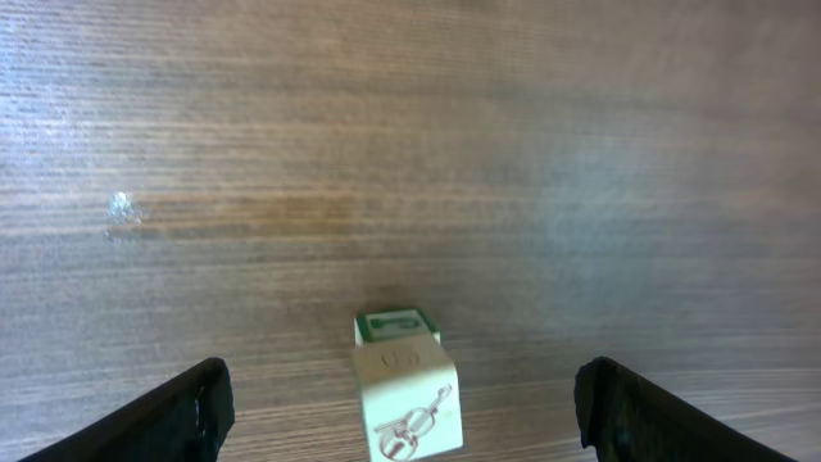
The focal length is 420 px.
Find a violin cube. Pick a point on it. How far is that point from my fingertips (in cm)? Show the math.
Where the fingertips would meet: pixel (407, 379), depth ≈ 9.5 cm
Violin cube: pixel (403, 366), depth ≈ 13.1 cm
Ahead = object depth - fingertip depth = 13.1 - 9.5 = 3.6 cm
Right of the fingertips ≈ -0.2 cm
Down from the fingertips ≈ 0.9 cm
Total distance = √(ahead² + right² + down²) = √(3.6² + (-0.2)² + 0.9²) = 3.7 cm
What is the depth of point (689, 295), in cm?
22.0
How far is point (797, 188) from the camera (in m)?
0.22
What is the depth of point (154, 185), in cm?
15.3
